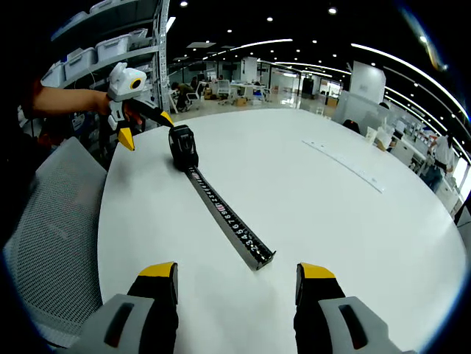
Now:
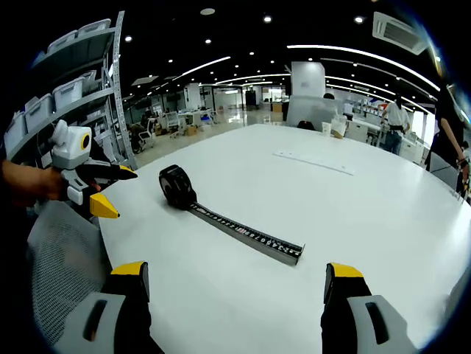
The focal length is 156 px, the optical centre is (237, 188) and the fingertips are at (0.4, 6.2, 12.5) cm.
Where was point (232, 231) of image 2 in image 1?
[212, 205]
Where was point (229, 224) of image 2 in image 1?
[212, 197]
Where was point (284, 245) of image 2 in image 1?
[254, 242]
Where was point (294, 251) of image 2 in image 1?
[261, 254]
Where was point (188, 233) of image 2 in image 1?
[175, 195]
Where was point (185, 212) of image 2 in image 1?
[182, 173]
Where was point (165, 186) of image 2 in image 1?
[171, 144]
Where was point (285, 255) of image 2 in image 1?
[250, 254]
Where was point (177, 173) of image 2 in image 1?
[182, 133]
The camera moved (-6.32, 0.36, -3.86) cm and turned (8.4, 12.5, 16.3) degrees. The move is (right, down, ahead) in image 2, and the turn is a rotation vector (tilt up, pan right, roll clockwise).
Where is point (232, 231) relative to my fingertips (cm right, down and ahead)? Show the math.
Match in image 1: (212, 205)
Lens distortion: small
With the camera's turn undone = (212, 205) rotated by (-8.4, -12.5, -16.3) degrees = (184, 242)
Disparity in x = 184 - 232 = -48 px
Pixels from centre = 184 - 237 = -53 px
Depth = (focal length * move right - pixels from centre * move ahead) / disparity = (156 * (-6.32) - (-53) * (-3.86)) / (-48) = (-985.92 - 204.58) / (-48) = -1190.5 / (-48) = 24.8 cm
Right of the camera = (x - centre x) * depth / focal length = (232 - 237) * 24.8 / 156 = -0.8 cm
Down from the camera = (y - centre y) * depth / focal length = (231 - 188) * 24.8 / 156 = 6.8 cm
From the fingertips = (right, down, depth) - fingertips = (-0.8, 6.8, 24.8) - (0.4, 6.2, 12.5) = (-1.2, 0.6, 12.3) cm
Is that point where the fingertips would close? no
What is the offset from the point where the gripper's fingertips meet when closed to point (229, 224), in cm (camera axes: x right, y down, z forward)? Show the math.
Match in image 1: (212, 197)
Lens distortion: small
With the camera's turn undone = (212, 197) rotated by (-8.4, -12.5, -16.3) degrees = (182, 234)
Disparity in x = 182 - 229 = -47 px
Pixels from centre = 182 - 237 = -55 px
Depth = (focal length * move right - pixels from centre * move ahead) / disparity = (156 * (-6.32) - (-55) * (-3.86)) / (-47) = (-985.92 - 212.3) / (-47) = -1198.22 / (-47) = 25.5 cm
Right of the camera = (x - centre x) * depth / focal length = (229 - 237) * 25.5 / 156 = -1.3 cm
Down from the camera = (y - centre y) * depth / focal length = (224 - 188) * 25.5 / 156 = 5.9 cm
From the fingertips = (right, down, depth) - fingertips = (-1.3, 5.9, 25.5) - (0.4, 6.2, 12.5) = (-1.7, -0.3, 13.0) cm
Is that point where the fingertips would close? no
